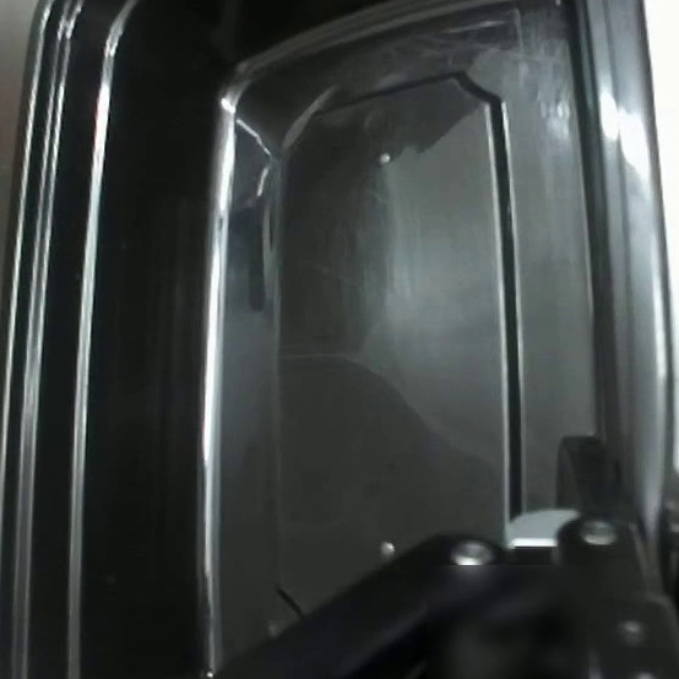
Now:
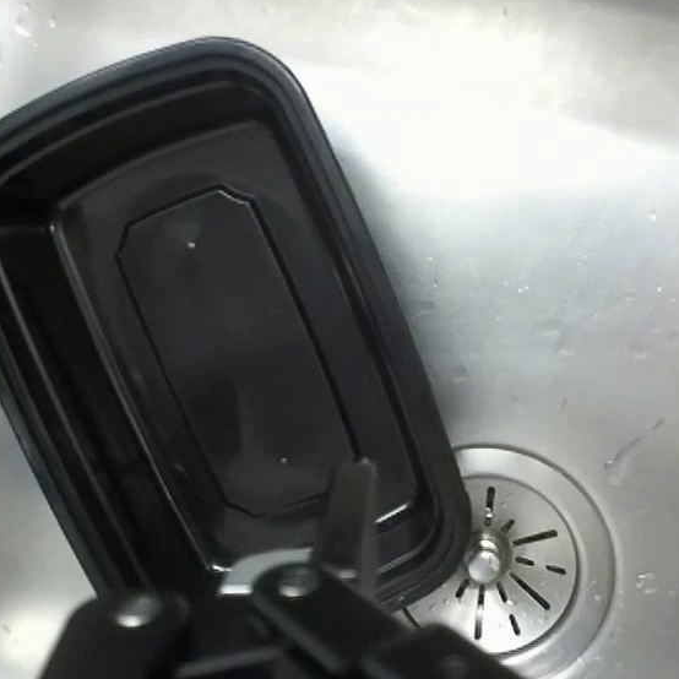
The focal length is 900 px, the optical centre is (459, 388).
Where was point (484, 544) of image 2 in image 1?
out of view
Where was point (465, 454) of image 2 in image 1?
out of view
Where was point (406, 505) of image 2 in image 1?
hidden
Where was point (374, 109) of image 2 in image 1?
[663, 137]
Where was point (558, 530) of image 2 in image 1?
out of view
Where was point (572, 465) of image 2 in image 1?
out of view
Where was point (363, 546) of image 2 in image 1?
on the gripper
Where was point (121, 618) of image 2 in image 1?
on the gripper
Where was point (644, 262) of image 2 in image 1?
out of view
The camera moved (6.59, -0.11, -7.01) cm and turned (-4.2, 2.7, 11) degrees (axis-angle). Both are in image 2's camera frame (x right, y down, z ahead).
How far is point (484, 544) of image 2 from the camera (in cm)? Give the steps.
Same point in image 1: out of view, so can't triangulate
Depth by eye ≈ 38.1 cm
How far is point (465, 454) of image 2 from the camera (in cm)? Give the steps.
Same point in image 1: out of view, so can't triangulate
Depth by eye ≈ 37.3 cm
